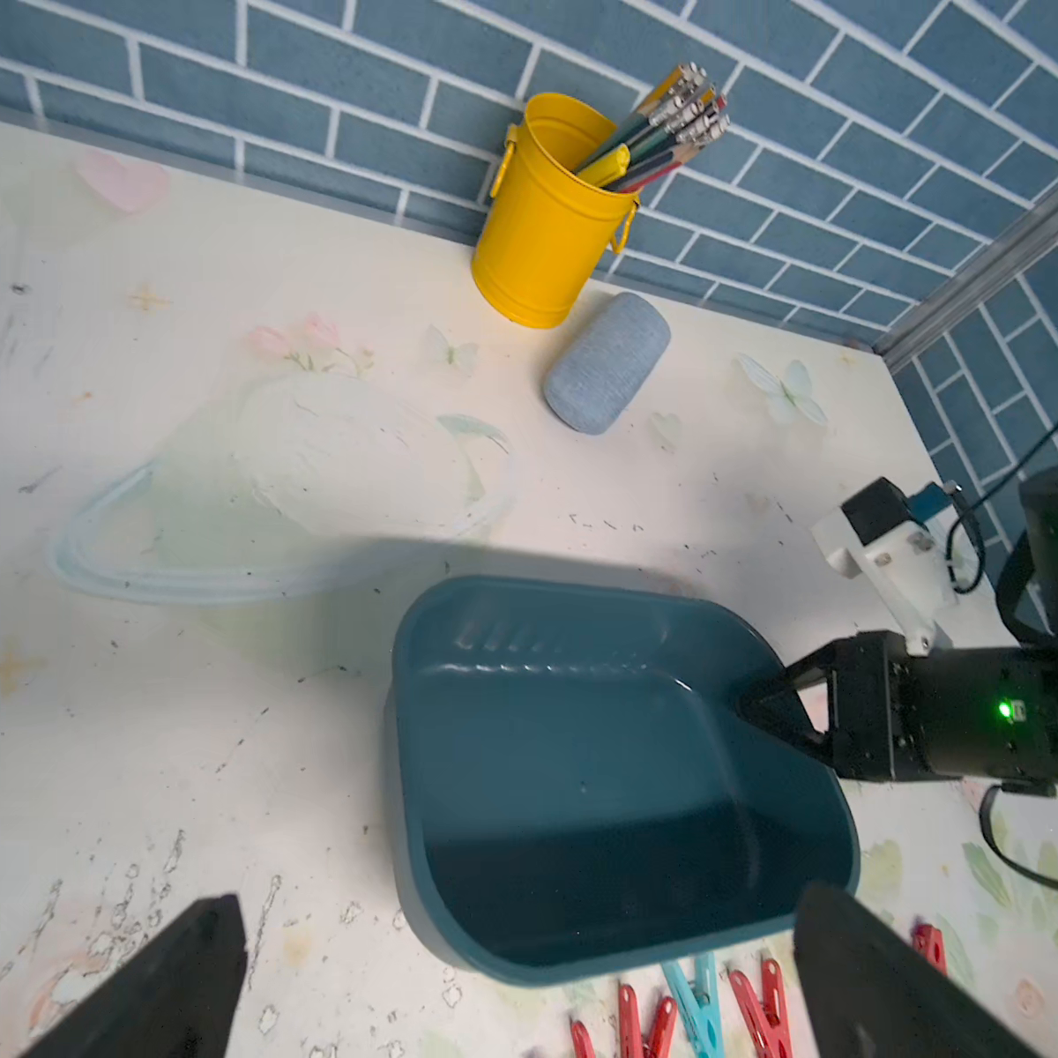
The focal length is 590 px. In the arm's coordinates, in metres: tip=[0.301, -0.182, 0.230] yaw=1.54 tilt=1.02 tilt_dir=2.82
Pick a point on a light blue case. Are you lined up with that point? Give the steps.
Light blue case: at (606, 375)
Where the gripper would land if lowered straight down: (315, 902)
Gap right in the picture ≈ 0.157 m
Gap up in the picture ≈ 0.328 m
Picture right, in the arm's axes = (cos(yaw), sin(yaw)) = (cos(1.54), sin(1.54)) = (0.031, 1.000)
Picture up, in the arm's axes = (-sin(yaw), cos(yaw)) = (-1.000, 0.031)
Move = gap right · picture right + gap up · picture up = 0.157 · (0.031, 1.000) + 0.328 · (-1.000, 0.031) = (-0.323, 0.167) m
Target = tip + move = (0.301, -0.182) + (-0.323, 0.167) = (-0.022, -0.015) m
Length of the move = √((-0.323)² + 0.167²) = 0.364 m
Lined up (within 0.02 m)? 0.364 ≥ 0.02, so no
